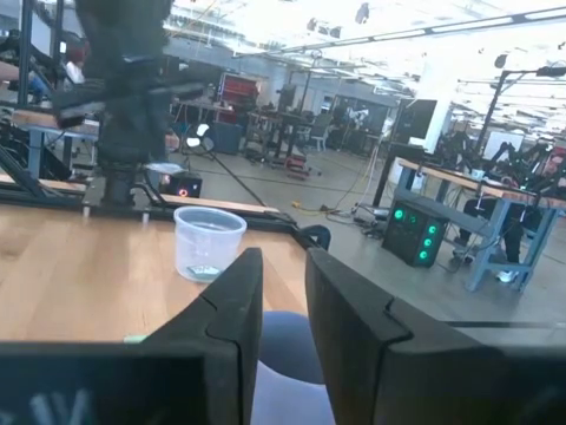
Prompt: 9 m — is the surface at <252, 64> closer than that to the camera?
Response: yes

Prompt: 0.3 m — is the surface at <193, 209> closer than that to the camera?
Response: no

Prompt: 0.43 m — is the surface at <85, 204> closer than that to the camera?
Response: no

Prompt: 2.8 m — is the surface at <297, 116> closer than that to the camera?
Response: no

Prompt: 2 m — is the surface at <525, 171> closer than that to the camera?
Response: no

Prompt: 3 m — is the surface at <351, 41> closer than that to the camera?
Response: no

Prompt: Find the depth of the surface at <558, 214>. [m] Answer in a sentence.
Response: From the lens, the surface at <558, 214> is about 3.34 m away.

